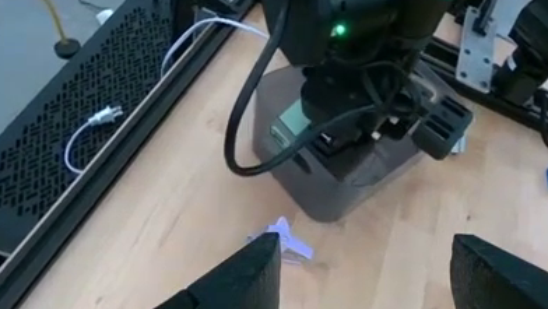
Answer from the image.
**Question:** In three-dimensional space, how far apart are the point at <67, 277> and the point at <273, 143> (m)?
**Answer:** around 0.199 m

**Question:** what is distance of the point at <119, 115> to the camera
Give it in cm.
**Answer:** around 79.7 cm

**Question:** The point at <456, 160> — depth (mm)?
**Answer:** around 522 mm

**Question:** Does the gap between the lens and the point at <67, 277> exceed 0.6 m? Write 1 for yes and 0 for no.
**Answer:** 0

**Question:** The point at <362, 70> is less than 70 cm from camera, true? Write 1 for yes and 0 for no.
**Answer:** 1

